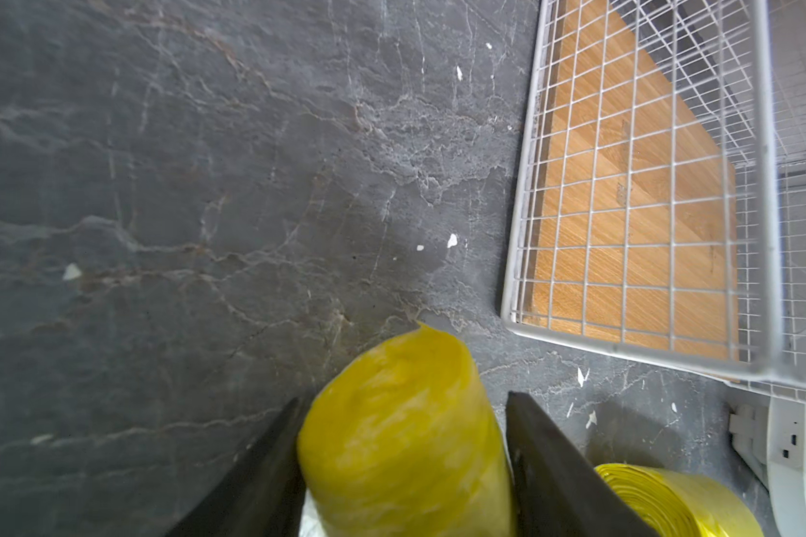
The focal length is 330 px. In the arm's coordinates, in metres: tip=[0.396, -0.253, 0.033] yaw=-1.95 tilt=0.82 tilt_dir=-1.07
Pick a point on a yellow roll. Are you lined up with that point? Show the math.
Yellow roll: pixel (398, 438)
Where the gripper would land if it went straight down: (409, 418)
Gap right in the image: about -0.016 m
Gap up in the image: about 0.005 m (as if seen from straight overhead; perspective puts the point's pixel below the landing spot)
Image right, in the arm's axes = (cos(yaw), sin(yaw)) = (cos(-1.95), sin(-1.95)) = (-0.370, -0.929)
Image up, in the arm's axes = (-sin(yaw), cos(yaw)) = (0.929, -0.370)
Move = gap right * image right + gap up * image up = -0.016 * (-0.370, -0.929) + 0.005 * (0.929, -0.370) = (0.011, 0.013) m
Target = tip + move = (0.396, -0.253) + (0.011, 0.013) = (0.407, -0.240) m
Distance to move = sqrt(0.011^2 + 0.013^2) = 0.017 m
Lined up (within 0.02 m)? 0.017 < 0.02, so yes
